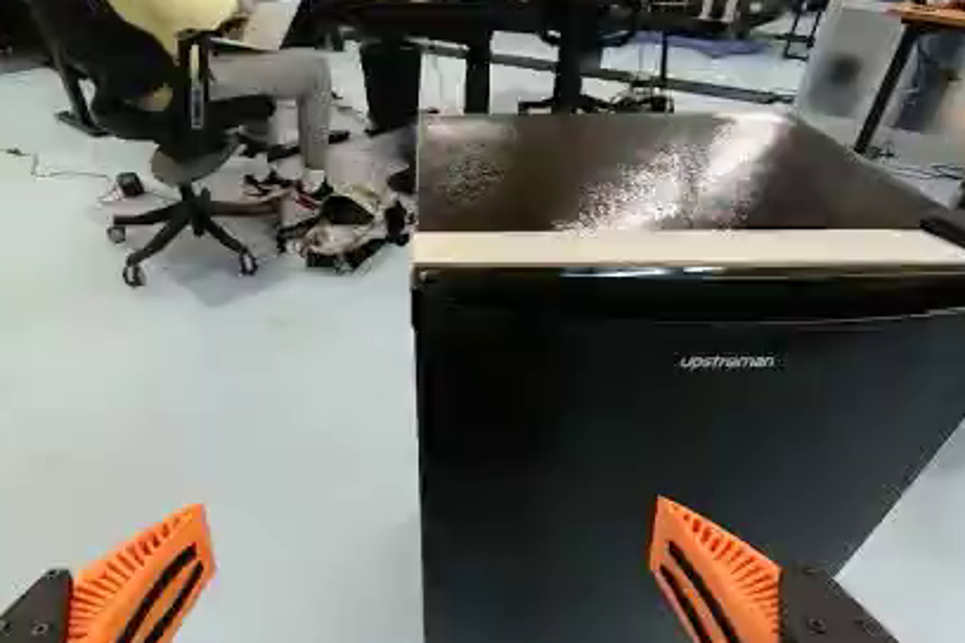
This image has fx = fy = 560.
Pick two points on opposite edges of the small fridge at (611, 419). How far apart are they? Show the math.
Actual size ≈ 45.5 cm
Edge pixels: (420, 421), (964, 417)
Size in the image = √((964 − 420)² + (421 − 417)²) = 544 px
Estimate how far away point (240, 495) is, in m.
1.244
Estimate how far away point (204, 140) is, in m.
1.733
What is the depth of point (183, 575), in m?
0.165
